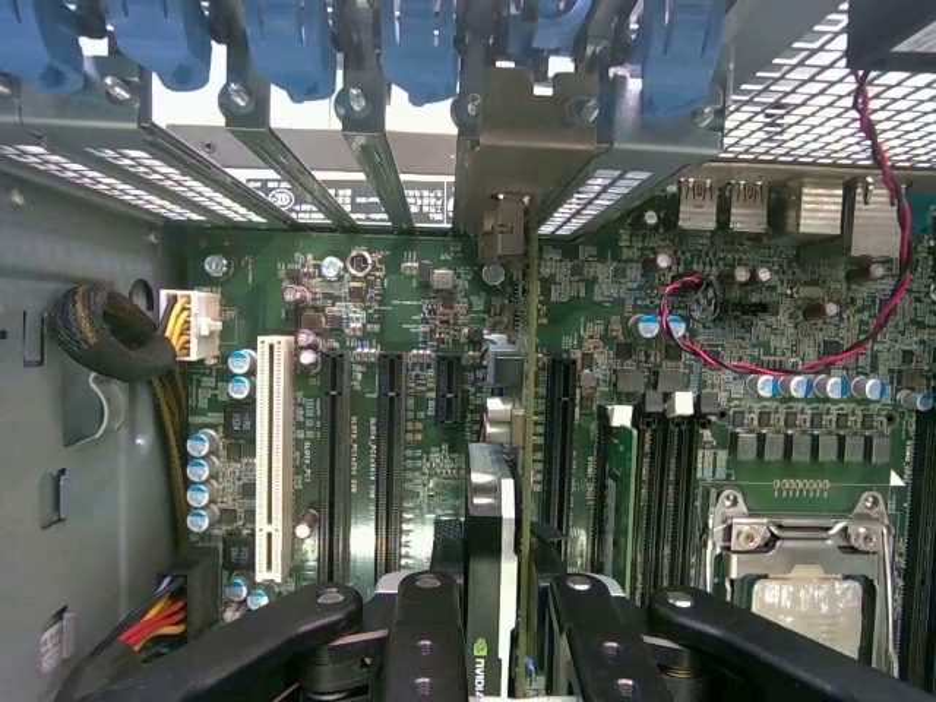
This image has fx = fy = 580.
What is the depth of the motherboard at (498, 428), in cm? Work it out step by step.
True span ~ 27.4 cm
Opposite edges: (190, 423), (917, 435)
Span in pixels = sqrt((917 - 190)**2 + (435 - 423)**2) = 727 px
Depth = focal length * true span / span in pixels = 580 * 27.4 / 727 = 21.9 cm
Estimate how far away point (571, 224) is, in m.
0.18
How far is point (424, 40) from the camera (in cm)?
8.7
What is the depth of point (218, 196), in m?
0.16
